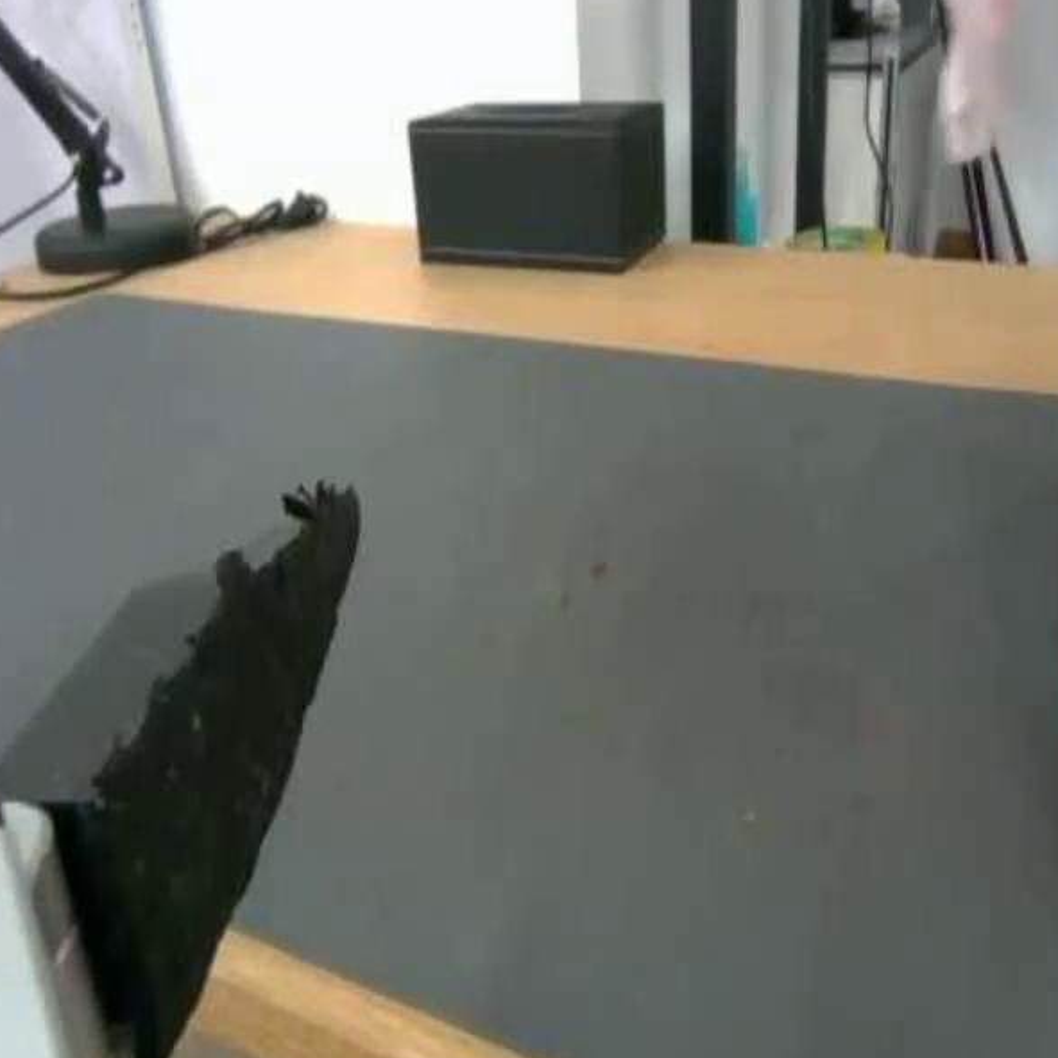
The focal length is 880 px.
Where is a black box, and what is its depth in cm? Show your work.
Location: (548, 185)
Edges: (416, 188), (663, 185)
Size in pixels = sqrt((663 - 416)^2 + (188 - 185)^2) = 247 px
Real size ≈ 22.4 cm
Depth = focal length * real size / size in pixels = 880 * 22.4 / 247 = 79.8 cm
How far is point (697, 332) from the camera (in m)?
0.634
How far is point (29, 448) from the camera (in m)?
0.514
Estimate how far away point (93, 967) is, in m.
0.076
